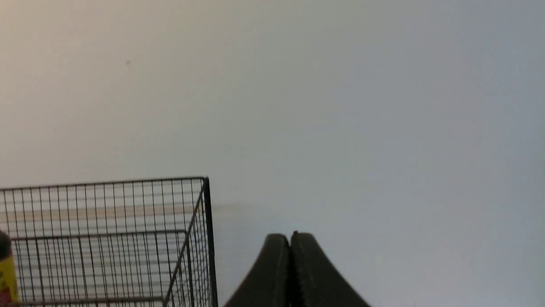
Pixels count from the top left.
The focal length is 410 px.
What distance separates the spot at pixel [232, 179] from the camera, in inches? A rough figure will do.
23 in
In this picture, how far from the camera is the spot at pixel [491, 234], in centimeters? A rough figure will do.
58 cm
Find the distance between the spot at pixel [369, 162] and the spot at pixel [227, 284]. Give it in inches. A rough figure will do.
11 in
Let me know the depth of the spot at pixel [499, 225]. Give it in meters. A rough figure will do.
0.57 m
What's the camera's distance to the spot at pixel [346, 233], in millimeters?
588 mm
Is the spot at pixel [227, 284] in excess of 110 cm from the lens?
no
